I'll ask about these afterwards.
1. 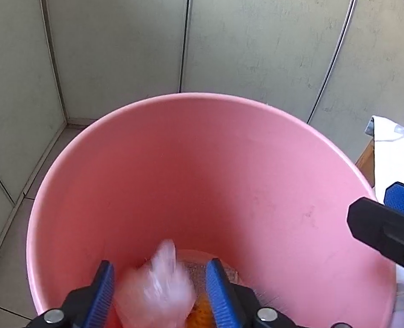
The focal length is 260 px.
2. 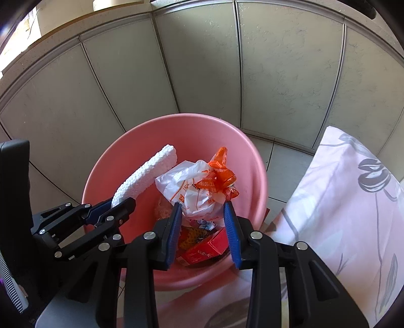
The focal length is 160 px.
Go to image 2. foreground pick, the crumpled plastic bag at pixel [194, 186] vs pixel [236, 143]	the crumpled plastic bag at pixel [194, 186]
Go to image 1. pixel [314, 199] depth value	21.2 centimeters
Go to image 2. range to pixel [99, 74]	38.5 centimeters
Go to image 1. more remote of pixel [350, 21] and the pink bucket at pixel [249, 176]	pixel [350, 21]
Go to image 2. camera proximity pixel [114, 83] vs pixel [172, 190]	pixel [172, 190]
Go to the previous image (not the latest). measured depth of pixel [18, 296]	44.4 centimeters
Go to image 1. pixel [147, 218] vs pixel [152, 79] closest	pixel [147, 218]
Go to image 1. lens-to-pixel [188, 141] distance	22.6 centimeters
